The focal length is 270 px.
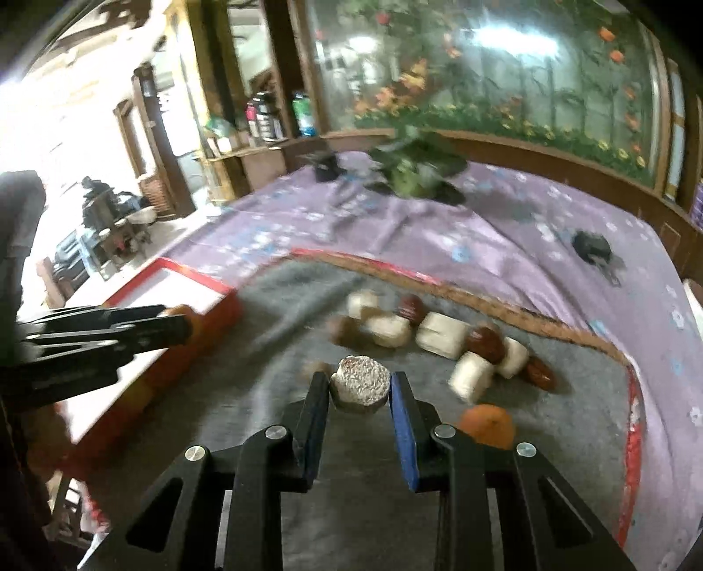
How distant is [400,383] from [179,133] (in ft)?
15.458

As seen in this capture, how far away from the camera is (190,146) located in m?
3.136

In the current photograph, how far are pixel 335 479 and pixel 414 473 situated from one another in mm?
93

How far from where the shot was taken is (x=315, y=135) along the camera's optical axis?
1.311 metres

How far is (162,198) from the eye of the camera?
2.956 metres

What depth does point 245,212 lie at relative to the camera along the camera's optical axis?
47.4cm

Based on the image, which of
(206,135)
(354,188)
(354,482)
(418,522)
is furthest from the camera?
(206,135)

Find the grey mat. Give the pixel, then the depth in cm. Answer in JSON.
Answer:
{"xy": [549, 422], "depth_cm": 13.3}

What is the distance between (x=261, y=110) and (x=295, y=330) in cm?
192.7

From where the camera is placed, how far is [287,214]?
42.7 centimetres

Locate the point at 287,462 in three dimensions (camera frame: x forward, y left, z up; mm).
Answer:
(72, 21, -46)

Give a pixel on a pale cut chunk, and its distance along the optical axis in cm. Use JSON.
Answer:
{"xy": [360, 387], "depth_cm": 12.1}

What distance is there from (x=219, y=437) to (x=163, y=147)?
13.057ft

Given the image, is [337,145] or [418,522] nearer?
[418,522]

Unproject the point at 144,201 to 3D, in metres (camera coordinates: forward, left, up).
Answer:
(2.971, 3.228, 1.700)

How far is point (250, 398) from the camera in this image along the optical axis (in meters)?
0.182

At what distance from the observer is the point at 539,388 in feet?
0.497

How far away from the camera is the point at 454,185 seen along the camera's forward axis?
0.429m

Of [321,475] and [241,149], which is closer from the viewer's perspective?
[321,475]
